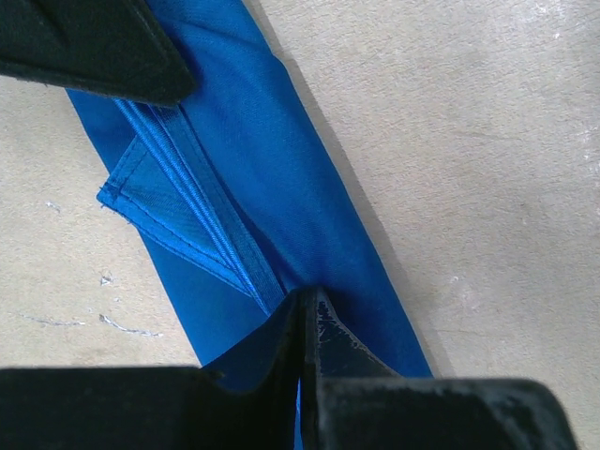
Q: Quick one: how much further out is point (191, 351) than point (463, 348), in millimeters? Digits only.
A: 33
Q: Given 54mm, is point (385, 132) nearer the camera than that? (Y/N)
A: N
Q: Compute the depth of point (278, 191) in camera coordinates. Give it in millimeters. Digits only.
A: 141
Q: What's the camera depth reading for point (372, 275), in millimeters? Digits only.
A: 143
